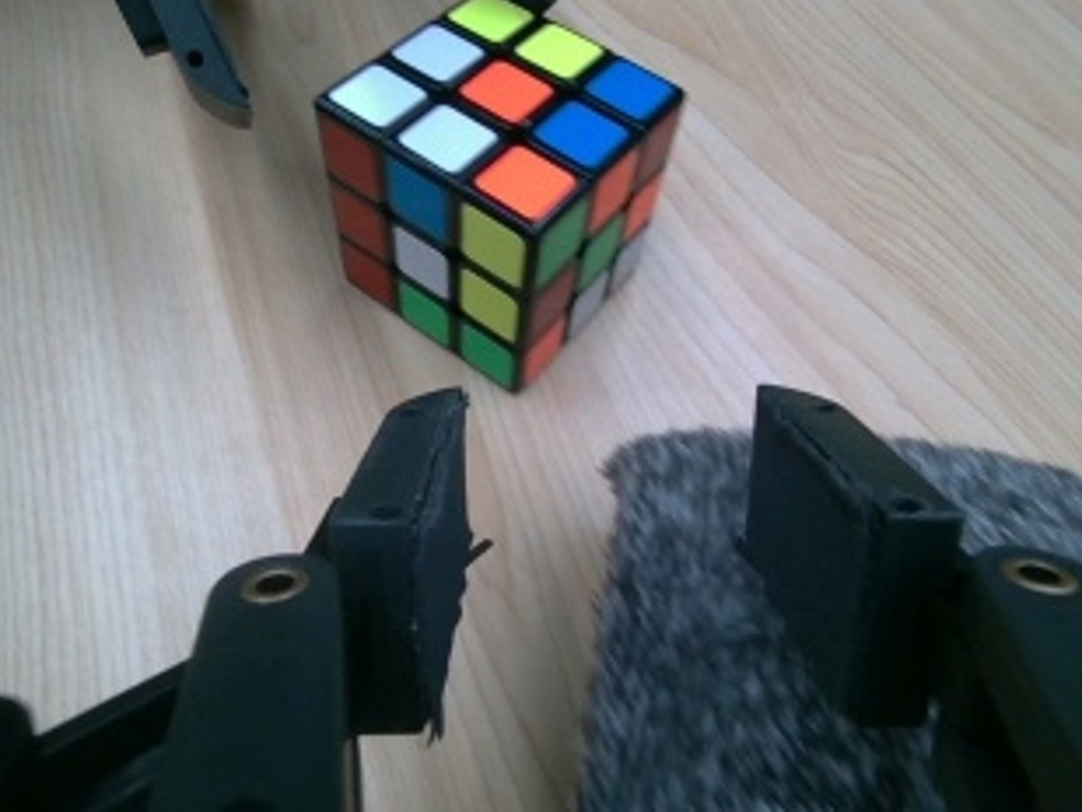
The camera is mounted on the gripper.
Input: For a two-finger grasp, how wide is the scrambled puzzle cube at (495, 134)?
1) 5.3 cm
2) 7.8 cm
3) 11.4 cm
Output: 2
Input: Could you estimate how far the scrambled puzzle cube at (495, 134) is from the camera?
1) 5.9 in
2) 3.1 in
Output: 1
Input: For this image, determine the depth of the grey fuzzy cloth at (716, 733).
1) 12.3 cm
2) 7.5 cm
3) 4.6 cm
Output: 1
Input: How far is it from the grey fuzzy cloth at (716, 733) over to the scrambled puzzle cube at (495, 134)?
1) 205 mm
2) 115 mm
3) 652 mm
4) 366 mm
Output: 2
